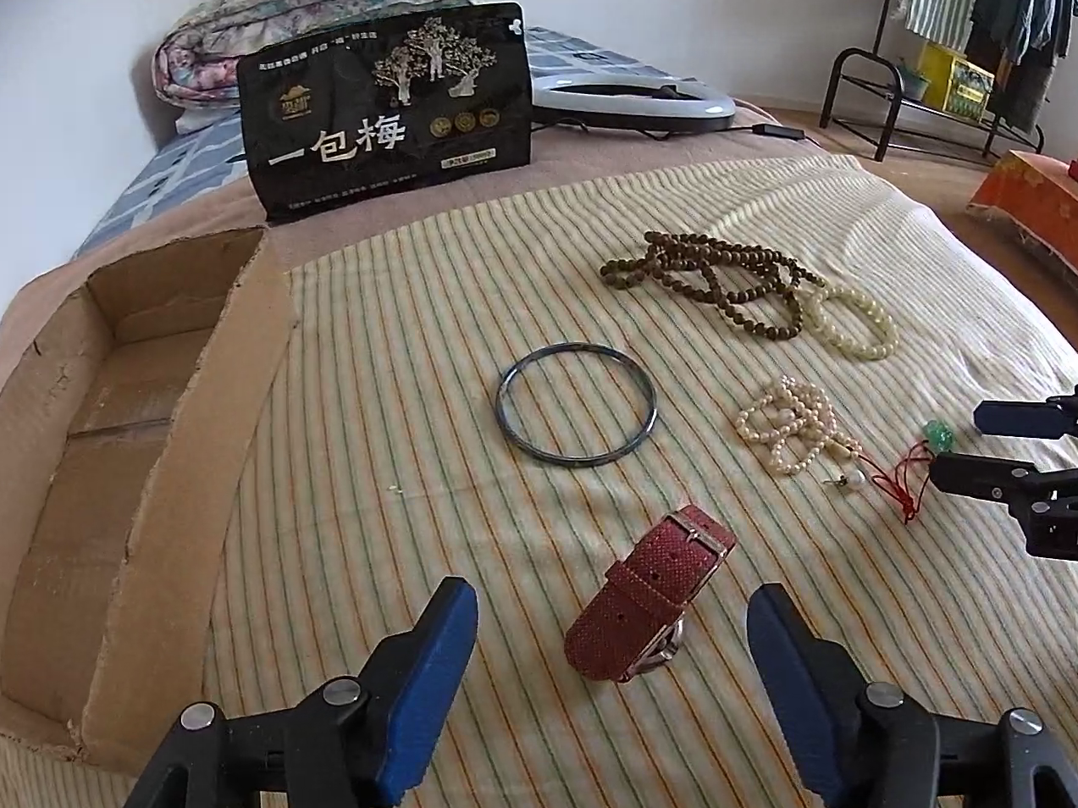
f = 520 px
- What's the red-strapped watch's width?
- 22 millimetres
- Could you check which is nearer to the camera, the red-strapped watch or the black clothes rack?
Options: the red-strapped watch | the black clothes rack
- the red-strapped watch
